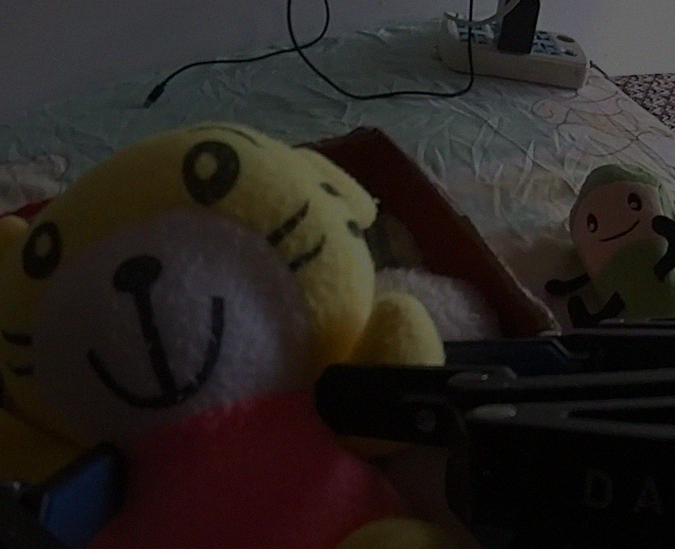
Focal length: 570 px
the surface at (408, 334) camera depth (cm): 14.0
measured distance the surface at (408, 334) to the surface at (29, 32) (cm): 52.6
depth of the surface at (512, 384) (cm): 10.0
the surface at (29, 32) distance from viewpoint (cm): 47.1
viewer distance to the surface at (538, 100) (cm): 55.1
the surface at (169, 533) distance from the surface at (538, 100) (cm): 55.4
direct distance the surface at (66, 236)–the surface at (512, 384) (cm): 11.2
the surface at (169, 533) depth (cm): 11.8
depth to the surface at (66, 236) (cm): 13.6
